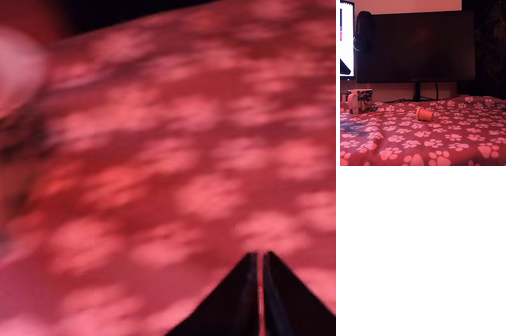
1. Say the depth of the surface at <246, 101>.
Measured from the camera, the surface at <246, 101> is 14.3 inches away.
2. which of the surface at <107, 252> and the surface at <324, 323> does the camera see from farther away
Of the surface at <107, 252> and the surface at <324, 323>, the more remote from the camera is the surface at <107, 252>.
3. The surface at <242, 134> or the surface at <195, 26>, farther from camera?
Between the surface at <195, 26> and the surface at <242, 134>, the one that lies farther from the camera is the surface at <195, 26>.
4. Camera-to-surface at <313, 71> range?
The surface at <313, 71> has a depth from the camera of 15.2 inches.
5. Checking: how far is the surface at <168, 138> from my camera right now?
The camera's distance to the surface at <168, 138> comes out to 13.3 inches.
